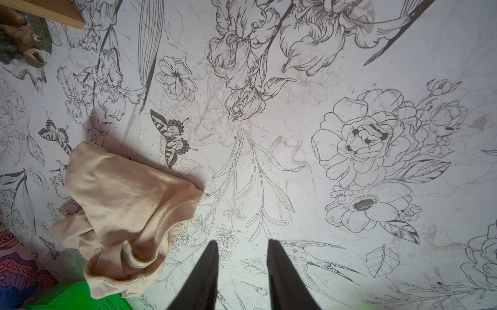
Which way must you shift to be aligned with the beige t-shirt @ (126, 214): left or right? Left
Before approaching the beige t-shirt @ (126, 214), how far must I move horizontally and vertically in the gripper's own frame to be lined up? Left: 184mm, down: 113mm
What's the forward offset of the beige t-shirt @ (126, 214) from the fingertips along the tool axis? 136mm
